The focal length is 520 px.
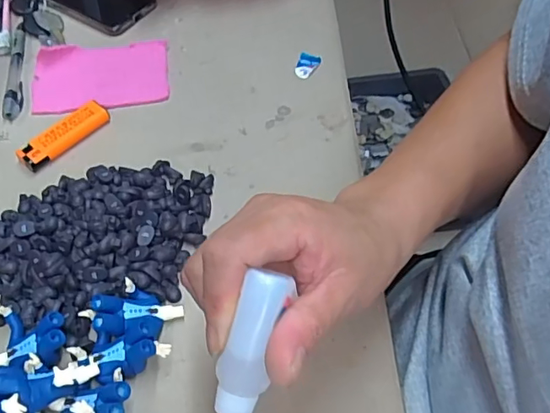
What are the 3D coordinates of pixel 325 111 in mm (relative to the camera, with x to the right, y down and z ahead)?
(39, -79, 458)

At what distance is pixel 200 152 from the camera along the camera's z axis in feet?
1.38

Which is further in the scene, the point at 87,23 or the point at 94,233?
the point at 87,23

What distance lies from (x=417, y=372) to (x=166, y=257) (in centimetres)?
17.9

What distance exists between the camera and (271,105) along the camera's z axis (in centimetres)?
45.9

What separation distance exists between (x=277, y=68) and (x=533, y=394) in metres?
0.34

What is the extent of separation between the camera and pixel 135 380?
0.30 meters

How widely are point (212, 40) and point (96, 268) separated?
27.1 cm

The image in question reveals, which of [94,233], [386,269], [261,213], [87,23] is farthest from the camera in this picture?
[87,23]

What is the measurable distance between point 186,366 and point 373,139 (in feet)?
3.49

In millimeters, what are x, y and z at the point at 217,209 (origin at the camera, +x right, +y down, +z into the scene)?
(-45, 2, 389)

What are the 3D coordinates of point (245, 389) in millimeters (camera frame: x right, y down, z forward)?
(-13, 76, 211)

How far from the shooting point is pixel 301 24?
52.6cm

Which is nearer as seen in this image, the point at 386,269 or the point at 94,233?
the point at 386,269

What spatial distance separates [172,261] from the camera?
35.2 cm

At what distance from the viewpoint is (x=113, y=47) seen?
498 mm

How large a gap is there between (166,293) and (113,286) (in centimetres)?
3.6

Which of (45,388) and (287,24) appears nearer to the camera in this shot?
(45,388)

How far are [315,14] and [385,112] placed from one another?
911mm

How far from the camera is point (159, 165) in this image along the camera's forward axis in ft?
1.32

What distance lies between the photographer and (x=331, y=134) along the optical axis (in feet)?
1.46

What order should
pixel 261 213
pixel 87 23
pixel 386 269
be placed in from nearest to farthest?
pixel 261 213
pixel 386 269
pixel 87 23

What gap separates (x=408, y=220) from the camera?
0.938 ft
